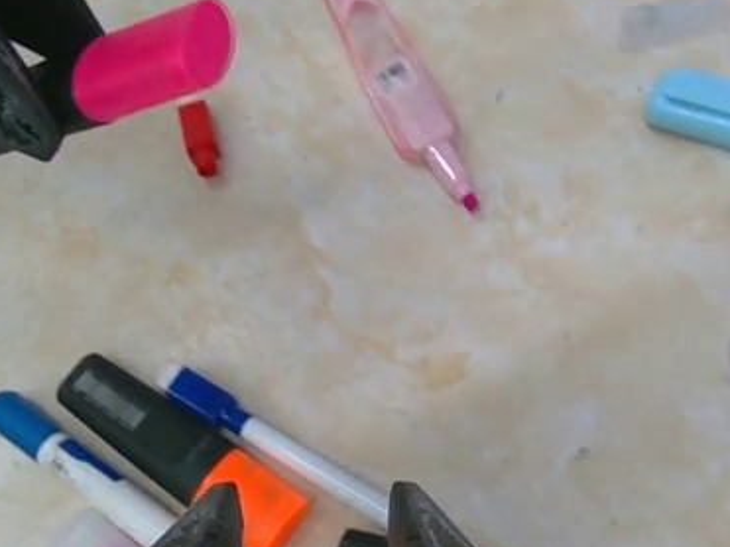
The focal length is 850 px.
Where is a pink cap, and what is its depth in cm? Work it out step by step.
Pixel: (150, 63)
Opposite edges: (73, 92), (233, 33)
Span in the image = √((233 − 73)² + (92 − 33)²) = 171 px
True span ≈ 3.9 cm
Distance = focal length × true span / span in the image = 850 × 3.9 / 171 = 19.4 cm
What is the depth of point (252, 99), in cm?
37.2
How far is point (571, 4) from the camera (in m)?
0.368
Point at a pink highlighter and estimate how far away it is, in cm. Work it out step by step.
Pixel: (404, 93)
Opposite edges: (374, 110), (434, 77)
Span in the image = √((434 − 374)² + (110 − 77)²) = 68 px
True span ≈ 2.8 cm
Distance = focal length × true span / span in the image = 850 × 2.8 / 68 = 35.0 cm
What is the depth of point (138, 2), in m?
0.402
